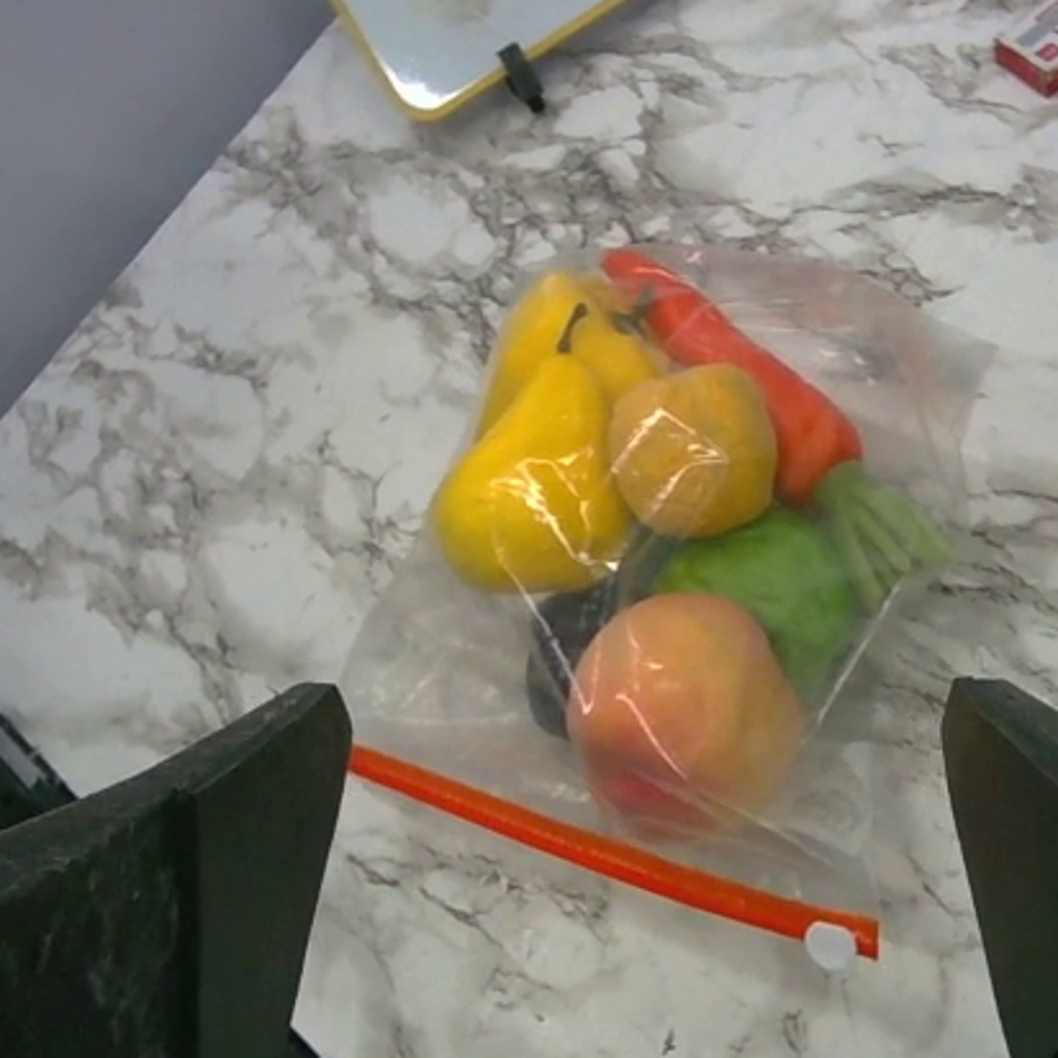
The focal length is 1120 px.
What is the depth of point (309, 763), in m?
0.132
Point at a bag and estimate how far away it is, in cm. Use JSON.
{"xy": [694, 517], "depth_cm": 38.0}
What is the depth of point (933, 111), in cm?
54.0
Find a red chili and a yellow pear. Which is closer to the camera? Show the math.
Red chili: at (702, 340), depth ~ 42.7 cm
Yellow pear: at (535, 525), depth ~ 38.5 cm
Depths: 38.5 < 42.7
Closer to the camera: yellow pear
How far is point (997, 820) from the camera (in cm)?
12.5
